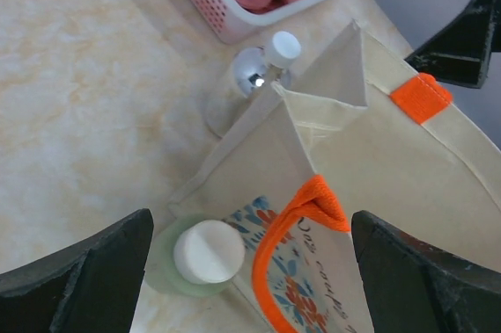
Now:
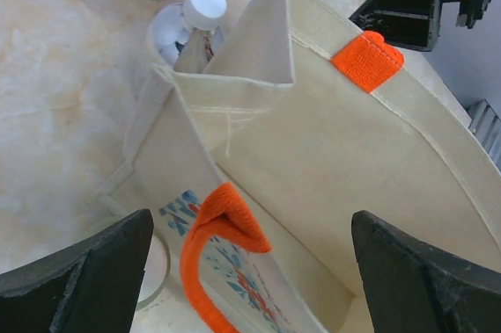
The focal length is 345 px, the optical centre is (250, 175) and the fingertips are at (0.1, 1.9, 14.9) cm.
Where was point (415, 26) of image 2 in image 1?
[467, 67]
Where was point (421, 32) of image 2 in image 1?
[472, 72]
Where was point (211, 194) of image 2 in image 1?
[307, 182]
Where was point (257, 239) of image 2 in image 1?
[341, 220]
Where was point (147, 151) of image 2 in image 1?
[232, 159]
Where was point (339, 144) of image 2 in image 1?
[389, 170]
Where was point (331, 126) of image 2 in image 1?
[383, 153]
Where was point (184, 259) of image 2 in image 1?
[265, 246]
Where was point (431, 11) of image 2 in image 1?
[482, 55]
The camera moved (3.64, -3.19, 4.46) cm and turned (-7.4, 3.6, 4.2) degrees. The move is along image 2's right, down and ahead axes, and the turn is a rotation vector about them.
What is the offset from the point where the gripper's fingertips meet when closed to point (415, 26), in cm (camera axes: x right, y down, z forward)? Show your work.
In image 1: (467, 67)
Lens distortion: too large to triangulate
Estimated depth ≈ 25.4 cm
Right of the camera ≈ 12.3 cm
Down from the camera ≈ -11.1 cm
From the fingertips = (right, down, depth) − fingertips = (12.3, -11.1, 25.4) − (0.1, 1.9, 14.9) = (12.2, -13.0, 10.5) cm
If I closed now, would that point be between the fingertips? no
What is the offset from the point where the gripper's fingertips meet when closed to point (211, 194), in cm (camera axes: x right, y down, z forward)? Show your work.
In image 1: (307, 182)
Lens distortion: small
Corrected for the turn = (307, 182) rotated by (7.4, -3.6, -4.2) degrees = (284, 134)
Disparity in x = 284 − 211 = 73 px
Pixels from centre = 284 − 250 = 34 px
Depth = (focal length × move right − pixels from centre × move ahead) / disparity = (345 × 3.64 − 34 × 4.46) / 73 = (1255.8 − 151.64) / 73 = 1104.16 / 73 = 15.1 cm
Right of the camera = (x − centre x) × depth / focal length = (211 − 250) × 15.1 / 345 = -1.7 cm
Down from the camera = (y − centre y) × depth / focal length = (194 − 175) × 15.1 / 345 = 0.8 cm
From the fingertips = (right, down, depth) − fingertips = (-1.7, 0.8, 15.1) − (0.1, 1.9, 14.9) = (-1.8, -1.1, 0.2) cm
If I closed now, would that point be between the fingertips? maybe
